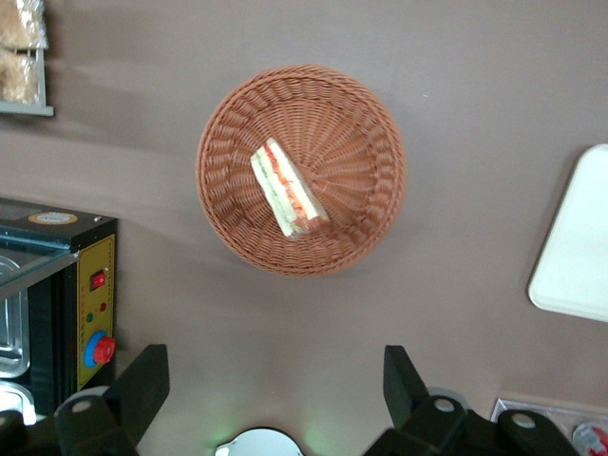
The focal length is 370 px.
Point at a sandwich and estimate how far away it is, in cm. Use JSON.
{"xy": [284, 189], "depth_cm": 48.3}
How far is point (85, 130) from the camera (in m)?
0.559
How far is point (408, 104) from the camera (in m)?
0.530
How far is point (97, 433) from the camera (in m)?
0.091
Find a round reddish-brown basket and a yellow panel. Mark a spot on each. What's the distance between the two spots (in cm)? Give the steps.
Round reddish-brown basket: at (357, 157), depth ≈ 54.3 cm
Yellow panel: at (90, 294), depth ≈ 54.4 cm
Gap in the image plane ≈ 44.5 cm
Depth gap = 54.4 - 54.3 = 0.1 cm
Total distance = √(gap in the image plane² + depth gap²) = √(44.5² + 0.1²) = 44.5 cm
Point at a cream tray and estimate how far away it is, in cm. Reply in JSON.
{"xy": [579, 237], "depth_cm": 56.6}
